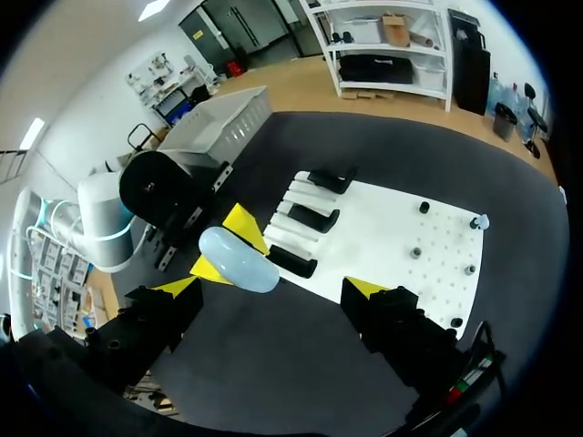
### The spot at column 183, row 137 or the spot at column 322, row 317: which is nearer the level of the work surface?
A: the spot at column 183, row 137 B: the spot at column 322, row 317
B: the spot at column 322, row 317

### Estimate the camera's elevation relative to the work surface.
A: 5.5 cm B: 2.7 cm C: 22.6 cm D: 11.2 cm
C: 22.6 cm

